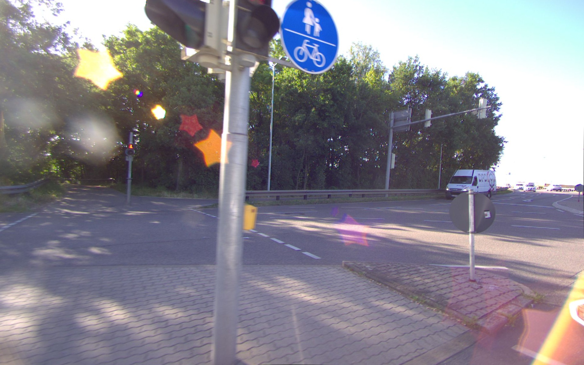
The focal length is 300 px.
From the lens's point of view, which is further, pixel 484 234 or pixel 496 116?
pixel 496 116

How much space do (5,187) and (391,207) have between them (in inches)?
676

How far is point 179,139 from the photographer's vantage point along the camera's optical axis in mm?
17794

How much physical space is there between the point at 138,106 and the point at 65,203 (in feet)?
31.7

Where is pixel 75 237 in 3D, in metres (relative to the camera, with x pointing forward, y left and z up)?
(6.34, 4.62, -1.07)

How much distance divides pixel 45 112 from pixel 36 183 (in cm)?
407

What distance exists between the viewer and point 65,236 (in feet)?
21.1

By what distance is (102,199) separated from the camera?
14789 mm

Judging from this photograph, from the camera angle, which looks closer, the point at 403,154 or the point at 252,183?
the point at 252,183

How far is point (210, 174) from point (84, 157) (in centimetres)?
3135

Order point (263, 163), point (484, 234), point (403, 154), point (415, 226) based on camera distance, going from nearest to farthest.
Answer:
point (484, 234) → point (415, 226) → point (263, 163) → point (403, 154)

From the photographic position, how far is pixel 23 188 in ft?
43.4

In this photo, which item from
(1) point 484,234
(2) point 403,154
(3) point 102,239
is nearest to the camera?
(3) point 102,239

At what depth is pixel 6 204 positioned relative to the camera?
37.3ft

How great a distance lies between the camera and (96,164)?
106ft

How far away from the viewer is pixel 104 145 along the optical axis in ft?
104

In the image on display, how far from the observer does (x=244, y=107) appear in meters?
2.36

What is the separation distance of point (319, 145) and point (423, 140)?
16.6m

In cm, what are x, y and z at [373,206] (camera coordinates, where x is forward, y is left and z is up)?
(1551, -408, -109)

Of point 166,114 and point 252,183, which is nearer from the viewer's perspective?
point 166,114

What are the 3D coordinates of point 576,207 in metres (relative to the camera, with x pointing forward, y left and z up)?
(16.80, -15.85, -1.21)

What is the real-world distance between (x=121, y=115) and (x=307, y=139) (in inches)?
489

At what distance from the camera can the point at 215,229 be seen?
308 inches
